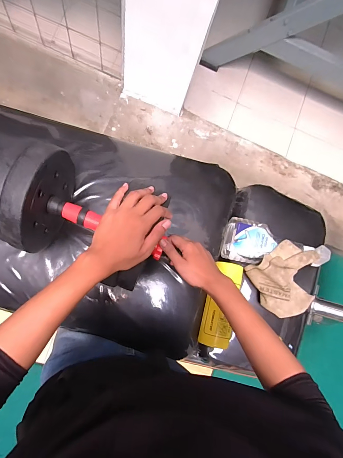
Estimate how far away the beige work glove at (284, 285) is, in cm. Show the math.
Edges: (282, 241), (282, 318)
Physical size: about 16.9 cm
Size in pixels = 318 - 241 = 77 px
Focal length: about 270 px
Depth = focal length * physical size / size in pixels = 270 * 16.9 / 77 = 59.3 cm
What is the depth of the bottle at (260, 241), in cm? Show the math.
Edges: (224, 232), (328, 261)
Physical size: about 24.2 cm
Size in pixels = sqrt((328 - 224)^2 + (261 - 232)^2) = 108 px
Depth = focal length * physical size / size in pixels = 270 * 24.2 / 108 = 60.5 cm
